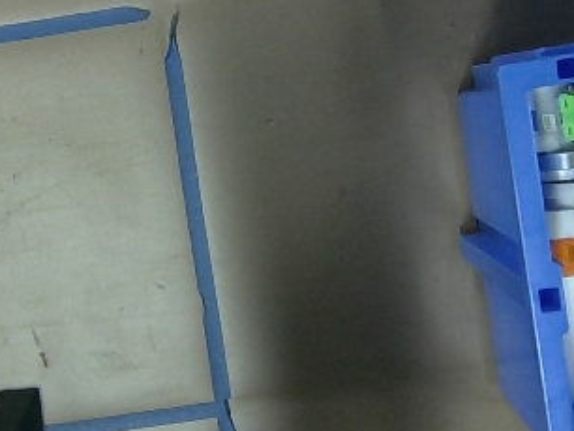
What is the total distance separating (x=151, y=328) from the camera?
515 millimetres

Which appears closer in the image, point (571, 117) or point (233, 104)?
point (571, 117)

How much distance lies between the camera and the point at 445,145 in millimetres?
506

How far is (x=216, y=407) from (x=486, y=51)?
0.26 metres

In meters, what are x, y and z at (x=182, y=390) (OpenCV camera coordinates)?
(-0.062, 0.103, 0.522)

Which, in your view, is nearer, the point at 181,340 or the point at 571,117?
the point at 571,117

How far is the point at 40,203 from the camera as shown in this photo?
499 millimetres

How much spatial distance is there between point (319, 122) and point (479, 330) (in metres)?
0.15

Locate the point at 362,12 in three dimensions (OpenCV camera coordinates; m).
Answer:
(0.043, -0.116, 0.491)

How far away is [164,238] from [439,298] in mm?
164

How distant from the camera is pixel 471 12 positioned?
49.5 cm

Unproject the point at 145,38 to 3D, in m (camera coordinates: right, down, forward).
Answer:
(-0.081, -0.101, 0.487)

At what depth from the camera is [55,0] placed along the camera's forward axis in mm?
481

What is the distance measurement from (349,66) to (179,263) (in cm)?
15.1

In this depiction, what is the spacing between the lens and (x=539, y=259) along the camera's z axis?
0.37 m

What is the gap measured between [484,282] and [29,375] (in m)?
0.27

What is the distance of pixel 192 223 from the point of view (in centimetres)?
50.6

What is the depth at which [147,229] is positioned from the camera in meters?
0.51

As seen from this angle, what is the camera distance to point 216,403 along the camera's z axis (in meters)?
0.52

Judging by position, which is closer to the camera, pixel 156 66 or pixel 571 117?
pixel 571 117

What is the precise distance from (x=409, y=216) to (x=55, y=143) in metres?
0.21
